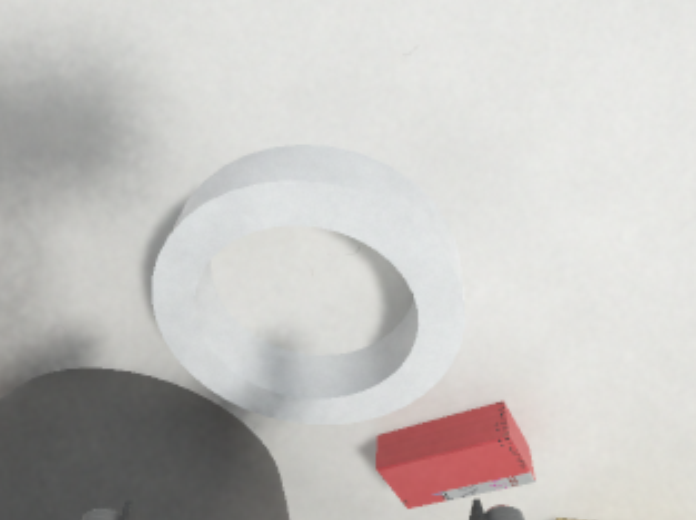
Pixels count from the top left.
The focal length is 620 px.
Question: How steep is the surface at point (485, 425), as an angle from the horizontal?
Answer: roughly 90°

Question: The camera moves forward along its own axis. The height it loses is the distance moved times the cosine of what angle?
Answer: roughly 35°

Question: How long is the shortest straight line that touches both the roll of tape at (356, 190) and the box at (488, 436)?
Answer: roughly 0.034 m

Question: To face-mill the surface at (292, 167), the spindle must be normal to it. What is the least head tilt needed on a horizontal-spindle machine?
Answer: roughly 0°

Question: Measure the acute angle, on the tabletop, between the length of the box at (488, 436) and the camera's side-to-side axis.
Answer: roughly 29°

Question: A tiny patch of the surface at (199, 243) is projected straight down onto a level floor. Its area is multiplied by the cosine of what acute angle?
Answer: roughly 0°

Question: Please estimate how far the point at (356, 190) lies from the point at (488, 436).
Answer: roughly 0.123 m

